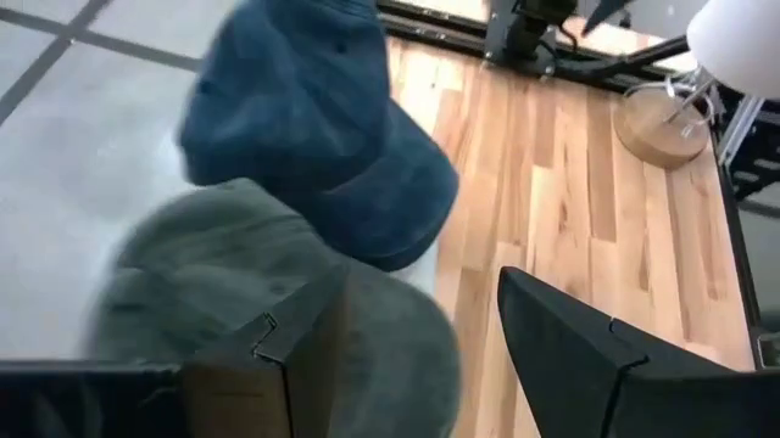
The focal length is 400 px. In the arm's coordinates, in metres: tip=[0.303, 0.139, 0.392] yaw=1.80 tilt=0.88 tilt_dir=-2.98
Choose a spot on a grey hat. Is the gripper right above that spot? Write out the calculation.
Grey hat: at (226, 251)
Where the gripper would land: (387, 386)
Gap right in the picture ≈ -0.091 m
Gap up in the picture ≈ 0.052 m
Picture right, in the arm's axes = (cos(yaw), sin(yaw)) = (cos(1.80), sin(1.80)) = (-0.227, 0.974)
Picture up, in the arm's axes = (-sin(yaw), cos(yaw)) = (-0.974, -0.227)
Move = gap right × picture right + gap up × picture up = -0.091 × (-0.227, 0.974) + 0.052 × (-0.974, -0.227) = (-0.030, -0.100) m
Goal = tip + move = (0.303, 0.139) + (-0.030, -0.100) = (0.273, 0.039) m
Length of the move = √((-0.030)² + (-0.100)²) = 0.104 m
Lined up (within 0.02 m)? 0.104 ≥ 0.02, so no
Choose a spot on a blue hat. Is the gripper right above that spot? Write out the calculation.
Blue hat: at (299, 127)
Where the gripper would land: (387, 386)
Gap right in the picture ≈ -0.064 m
Gap up in the picture ≈ 0.141 m
Picture right, in the arm's axes = (cos(yaw), sin(yaw)) = (cos(1.80), sin(1.80)) = (-0.227, 0.974)
Picture up, in the arm's axes = (-sin(yaw), cos(yaw)) = (-0.974, -0.227)
Move = gap right × picture right + gap up × picture up = -0.064 × (-0.227, 0.974) + 0.141 × (-0.974, -0.227) = (-0.123, -0.094) m
Goal = tip + move = (0.303, 0.139) + (-0.123, -0.094) = (0.180, 0.045) m
Length of the move = √((-0.123)² + (-0.094)²) = 0.155 m
Lined up (within 0.02 m)? 0.155 ≥ 0.02, so no
